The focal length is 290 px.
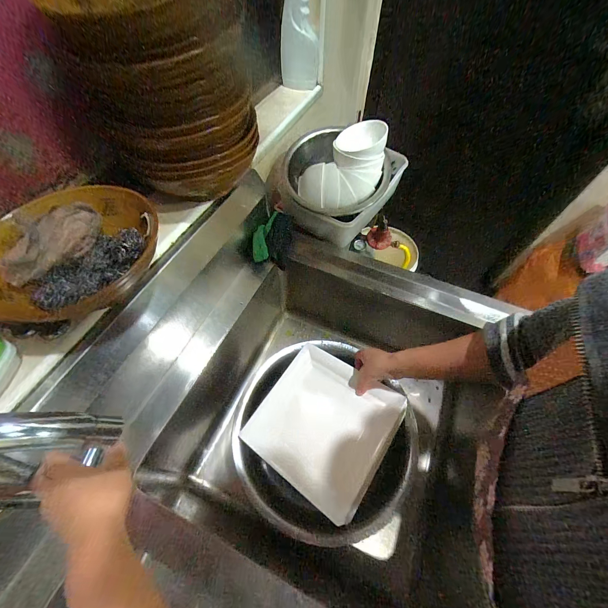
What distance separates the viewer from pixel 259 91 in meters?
0.76

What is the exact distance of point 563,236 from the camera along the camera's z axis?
42.22 inches

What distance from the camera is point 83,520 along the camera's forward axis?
239 mm

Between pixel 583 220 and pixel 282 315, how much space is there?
3.742ft

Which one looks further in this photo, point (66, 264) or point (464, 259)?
point (464, 259)

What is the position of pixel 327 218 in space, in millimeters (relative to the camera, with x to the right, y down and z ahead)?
(52, -189, 634)

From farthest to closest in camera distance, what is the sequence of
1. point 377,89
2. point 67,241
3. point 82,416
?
point 377,89 → point 67,241 → point 82,416

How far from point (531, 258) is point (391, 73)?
0.96 m

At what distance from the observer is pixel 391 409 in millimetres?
544

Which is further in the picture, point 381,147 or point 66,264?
point 381,147

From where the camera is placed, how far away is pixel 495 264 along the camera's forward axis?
129.3 centimetres

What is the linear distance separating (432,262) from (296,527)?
3.748ft

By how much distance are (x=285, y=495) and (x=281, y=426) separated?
0.13 metres

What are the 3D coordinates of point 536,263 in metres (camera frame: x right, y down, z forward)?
(0.938, -0.163, 1.150)

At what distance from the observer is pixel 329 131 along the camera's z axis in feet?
2.29

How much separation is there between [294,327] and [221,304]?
0.972ft

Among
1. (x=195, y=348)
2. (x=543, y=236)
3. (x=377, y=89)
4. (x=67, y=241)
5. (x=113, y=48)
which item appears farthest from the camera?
(x=543, y=236)

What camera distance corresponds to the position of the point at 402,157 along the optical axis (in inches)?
29.91

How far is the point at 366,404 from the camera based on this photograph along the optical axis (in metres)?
0.56

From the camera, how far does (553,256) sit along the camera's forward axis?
43.75 inches

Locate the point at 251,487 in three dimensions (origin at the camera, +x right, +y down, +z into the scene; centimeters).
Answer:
(-10.0, 35.0, 54.4)

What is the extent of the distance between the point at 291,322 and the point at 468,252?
88.1 cm

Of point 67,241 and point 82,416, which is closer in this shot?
point 82,416
